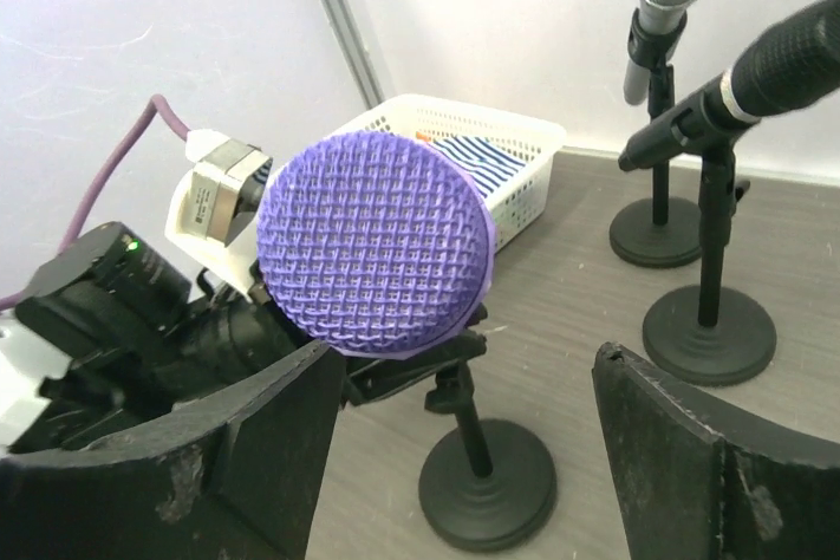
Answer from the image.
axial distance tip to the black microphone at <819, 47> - 14.5 cm.
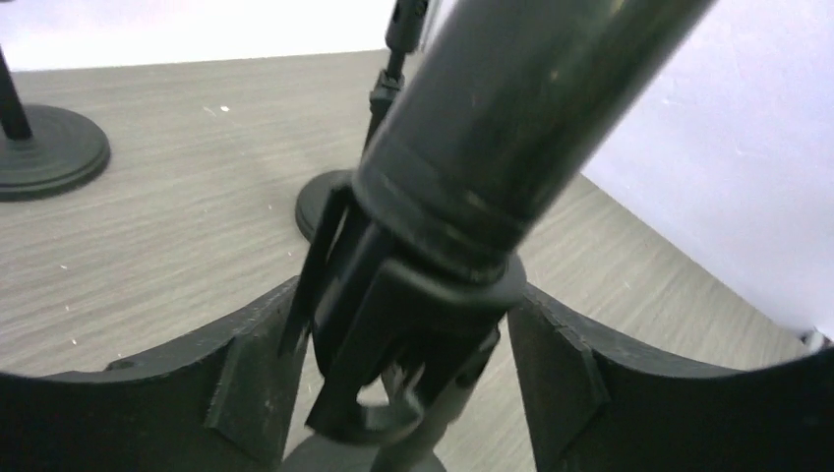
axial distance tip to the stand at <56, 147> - 19.5 cm.
